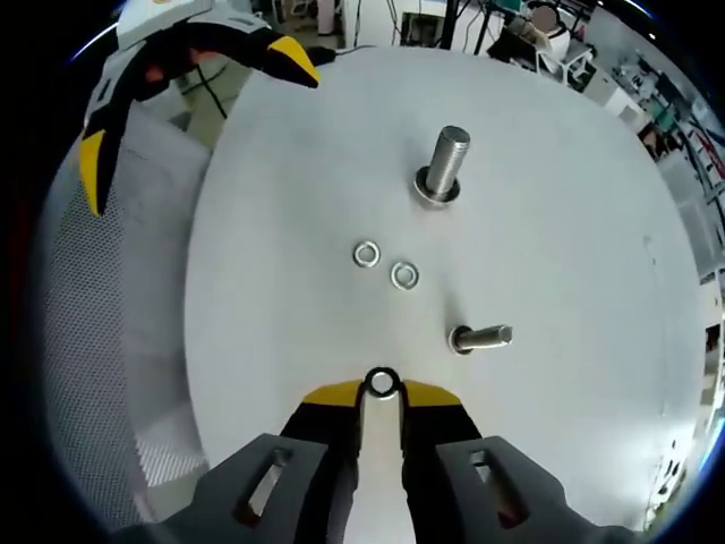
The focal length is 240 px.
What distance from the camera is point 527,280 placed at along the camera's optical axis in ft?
0.52

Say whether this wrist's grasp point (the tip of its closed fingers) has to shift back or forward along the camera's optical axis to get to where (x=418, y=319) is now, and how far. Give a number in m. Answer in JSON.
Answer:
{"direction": "forward", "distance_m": 0.027}

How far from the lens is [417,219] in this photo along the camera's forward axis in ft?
0.57

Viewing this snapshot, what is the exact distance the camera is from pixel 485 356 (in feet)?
0.47

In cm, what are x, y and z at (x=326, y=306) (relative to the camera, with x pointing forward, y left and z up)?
(15.5, 3.0, -2.0)

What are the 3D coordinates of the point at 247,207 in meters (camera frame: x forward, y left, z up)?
(0.180, 0.107, 0.059)

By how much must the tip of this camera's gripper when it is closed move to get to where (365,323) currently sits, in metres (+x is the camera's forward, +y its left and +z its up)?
(0.026, 0.008, 0.032)

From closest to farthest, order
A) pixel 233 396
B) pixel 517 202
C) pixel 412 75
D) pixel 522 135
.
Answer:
pixel 233 396 → pixel 517 202 → pixel 522 135 → pixel 412 75

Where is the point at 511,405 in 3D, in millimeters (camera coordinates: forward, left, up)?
(132, -99, -91)

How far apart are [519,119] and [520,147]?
7.3 cm

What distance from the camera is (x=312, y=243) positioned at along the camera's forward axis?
16.9 centimetres

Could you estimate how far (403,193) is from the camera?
181 millimetres

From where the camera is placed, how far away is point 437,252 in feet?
0.54

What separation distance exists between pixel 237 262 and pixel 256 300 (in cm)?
3.7

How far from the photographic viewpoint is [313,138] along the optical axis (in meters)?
0.20

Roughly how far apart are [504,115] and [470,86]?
0.241ft

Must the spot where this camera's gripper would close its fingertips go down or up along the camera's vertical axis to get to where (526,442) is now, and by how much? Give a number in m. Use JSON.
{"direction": "down", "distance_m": 0.065}

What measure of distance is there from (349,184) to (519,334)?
175 mm

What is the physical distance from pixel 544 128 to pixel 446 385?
0.35 metres

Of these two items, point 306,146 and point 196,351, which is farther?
point 306,146

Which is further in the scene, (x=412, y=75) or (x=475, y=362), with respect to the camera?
(x=412, y=75)

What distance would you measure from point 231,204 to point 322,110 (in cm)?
14.5

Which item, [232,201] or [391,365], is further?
[232,201]

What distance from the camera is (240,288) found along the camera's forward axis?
0.16 meters

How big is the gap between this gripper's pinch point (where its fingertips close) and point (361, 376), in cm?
1.9

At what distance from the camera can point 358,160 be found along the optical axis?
192mm

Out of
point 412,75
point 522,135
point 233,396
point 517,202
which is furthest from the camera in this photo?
point 412,75
